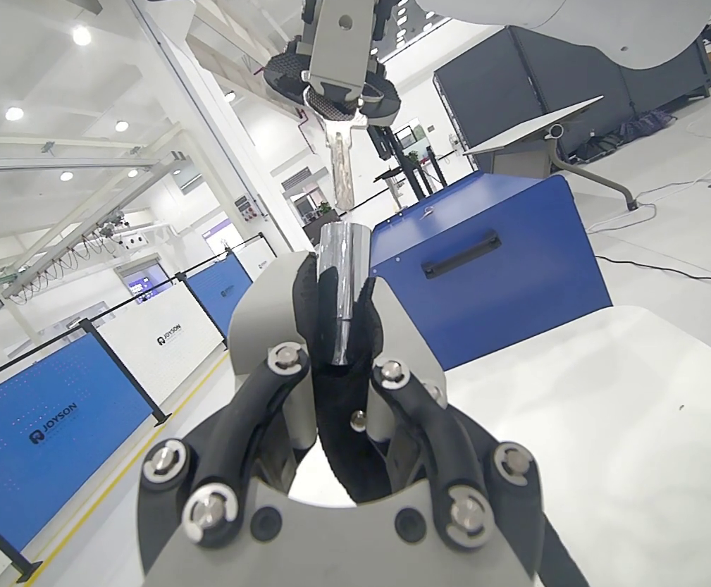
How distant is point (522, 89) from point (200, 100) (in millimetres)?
4366

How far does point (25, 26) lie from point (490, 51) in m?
4.897

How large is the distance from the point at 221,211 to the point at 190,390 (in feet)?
12.785

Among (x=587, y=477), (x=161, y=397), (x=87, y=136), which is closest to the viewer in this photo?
(x=587, y=477)

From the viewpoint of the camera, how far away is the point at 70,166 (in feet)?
14.861

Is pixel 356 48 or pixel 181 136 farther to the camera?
pixel 181 136

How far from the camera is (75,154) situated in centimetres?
471.4

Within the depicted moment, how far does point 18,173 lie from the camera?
13.905 feet

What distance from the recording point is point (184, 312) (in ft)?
12.967

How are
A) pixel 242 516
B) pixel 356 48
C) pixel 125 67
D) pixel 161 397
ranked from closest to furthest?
pixel 242 516, pixel 356 48, pixel 161 397, pixel 125 67

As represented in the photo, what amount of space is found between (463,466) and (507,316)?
2.017 feet

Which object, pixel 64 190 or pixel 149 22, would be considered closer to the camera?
pixel 149 22

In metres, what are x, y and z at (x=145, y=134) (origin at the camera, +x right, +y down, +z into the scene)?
(-3.589, -2.711, 5.449)

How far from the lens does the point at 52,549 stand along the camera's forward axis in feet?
6.367

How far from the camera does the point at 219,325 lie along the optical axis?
14.509 feet

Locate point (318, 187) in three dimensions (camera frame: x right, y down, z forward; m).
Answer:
(-0.865, -2.507, 7.876)

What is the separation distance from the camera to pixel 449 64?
137.49 inches

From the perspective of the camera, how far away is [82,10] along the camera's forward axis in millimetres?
3335

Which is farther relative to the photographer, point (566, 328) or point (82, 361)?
point (82, 361)

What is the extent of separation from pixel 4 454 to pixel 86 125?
15.718ft

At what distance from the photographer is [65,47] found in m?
3.531

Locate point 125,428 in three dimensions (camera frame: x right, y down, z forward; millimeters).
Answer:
(-1988, 1164, 2782)

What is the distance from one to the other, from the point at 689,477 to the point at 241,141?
6190 millimetres
